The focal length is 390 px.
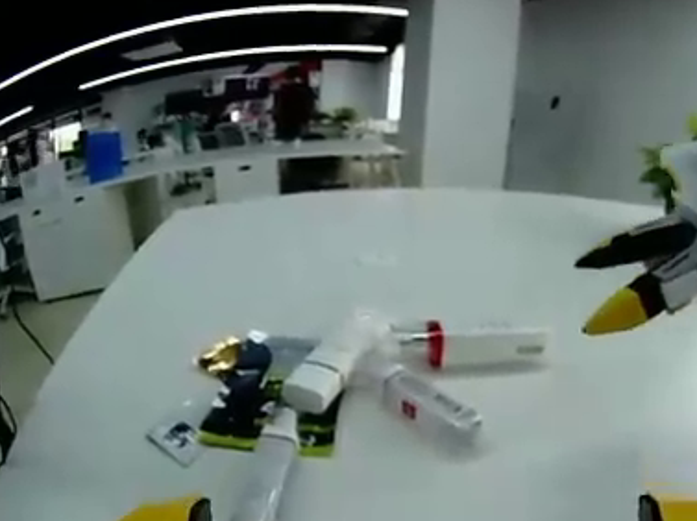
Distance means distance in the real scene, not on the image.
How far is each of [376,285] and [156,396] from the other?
32.4 centimetres

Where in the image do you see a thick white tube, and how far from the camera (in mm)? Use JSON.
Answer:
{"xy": [324, 372], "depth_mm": 313}

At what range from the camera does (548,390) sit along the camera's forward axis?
12.56 inches

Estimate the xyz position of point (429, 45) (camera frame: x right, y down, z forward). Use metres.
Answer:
(0.496, -1.561, 2.453)

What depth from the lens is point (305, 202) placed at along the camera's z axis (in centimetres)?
104.6

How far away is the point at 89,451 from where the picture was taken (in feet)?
0.862

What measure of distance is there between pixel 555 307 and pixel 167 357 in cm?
49.1

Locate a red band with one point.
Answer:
[435,342]

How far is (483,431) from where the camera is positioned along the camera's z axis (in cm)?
27.9

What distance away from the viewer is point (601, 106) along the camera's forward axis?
2.375 metres

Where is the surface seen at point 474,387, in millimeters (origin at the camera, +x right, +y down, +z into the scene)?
(115, 115, 332)

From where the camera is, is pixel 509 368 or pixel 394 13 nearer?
pixel 509 368

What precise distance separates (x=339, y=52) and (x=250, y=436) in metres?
6.140

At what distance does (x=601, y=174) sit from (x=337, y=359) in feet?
9.773

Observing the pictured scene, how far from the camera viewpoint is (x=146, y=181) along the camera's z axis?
2.899 metres

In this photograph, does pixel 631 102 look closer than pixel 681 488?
No

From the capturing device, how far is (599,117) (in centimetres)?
241.2

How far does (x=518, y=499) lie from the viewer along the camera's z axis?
213 mm

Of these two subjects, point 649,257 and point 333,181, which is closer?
point 649,257

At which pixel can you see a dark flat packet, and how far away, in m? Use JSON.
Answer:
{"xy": [239, 422], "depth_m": 0.297}
